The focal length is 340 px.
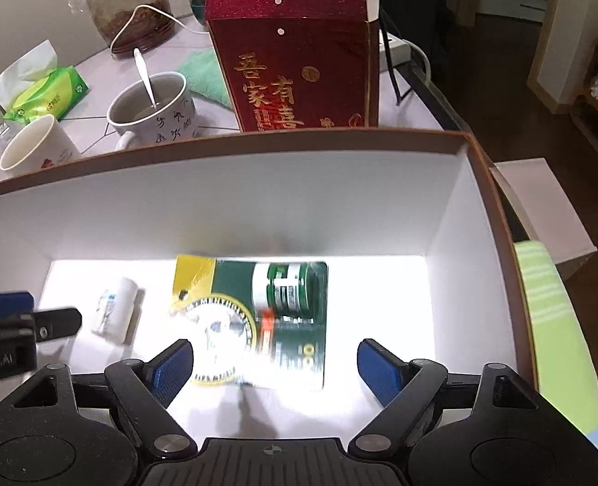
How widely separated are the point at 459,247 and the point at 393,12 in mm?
774

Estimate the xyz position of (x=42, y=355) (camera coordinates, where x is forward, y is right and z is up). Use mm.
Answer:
(223, -220, -95)

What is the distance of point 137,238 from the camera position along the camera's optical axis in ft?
0.76

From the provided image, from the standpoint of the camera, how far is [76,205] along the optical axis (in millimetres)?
196

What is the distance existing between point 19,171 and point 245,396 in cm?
30.5

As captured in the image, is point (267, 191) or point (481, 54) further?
point (481, 54)

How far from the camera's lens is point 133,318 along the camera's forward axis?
9.28 inches

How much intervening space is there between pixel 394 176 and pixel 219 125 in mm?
245

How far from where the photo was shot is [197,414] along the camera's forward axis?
19.7cm

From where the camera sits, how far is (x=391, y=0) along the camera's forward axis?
64.7 centimetres

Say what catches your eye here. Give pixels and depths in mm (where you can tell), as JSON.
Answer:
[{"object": "red gift box", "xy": [296, 64], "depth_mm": 197}, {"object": "glass jar", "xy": [131, 8]}, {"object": "small white pill bottle", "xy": [115, 306], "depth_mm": 218}, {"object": "brown-rimmed box", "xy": [493, 203], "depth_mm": 123}]

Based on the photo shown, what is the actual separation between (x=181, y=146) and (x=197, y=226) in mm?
71

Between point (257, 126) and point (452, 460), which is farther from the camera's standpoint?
point (257, 126)

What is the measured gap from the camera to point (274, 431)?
18.8 cm

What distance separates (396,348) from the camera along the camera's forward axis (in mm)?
207

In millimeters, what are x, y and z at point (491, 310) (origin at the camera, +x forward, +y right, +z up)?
(125, 80, -27)

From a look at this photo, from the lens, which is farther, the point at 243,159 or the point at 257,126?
the point at 257,126

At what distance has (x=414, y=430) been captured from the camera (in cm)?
6.3
